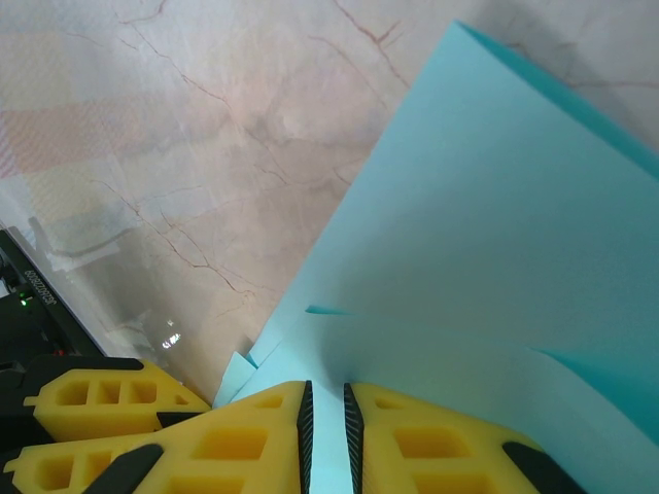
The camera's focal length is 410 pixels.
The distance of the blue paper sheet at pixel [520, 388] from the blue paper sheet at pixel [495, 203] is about 2.9 centimetres.
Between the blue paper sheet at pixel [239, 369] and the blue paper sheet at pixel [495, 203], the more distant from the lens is the blue paper sheet at pixel [239, 369].
